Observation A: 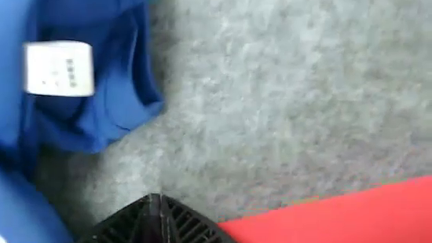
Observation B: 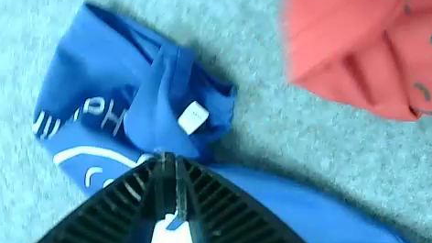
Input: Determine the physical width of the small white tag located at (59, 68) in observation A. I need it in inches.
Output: 0.7 in
